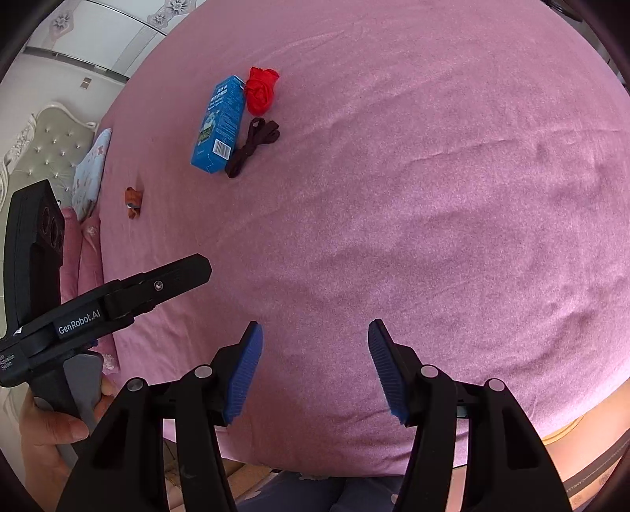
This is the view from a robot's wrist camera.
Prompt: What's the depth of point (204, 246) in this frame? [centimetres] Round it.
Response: Estimated at 36 cm.

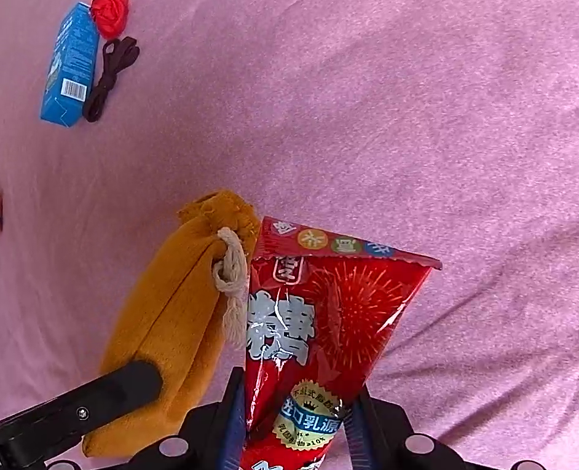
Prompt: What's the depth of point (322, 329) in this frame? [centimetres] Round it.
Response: Estimated at 9 cm.

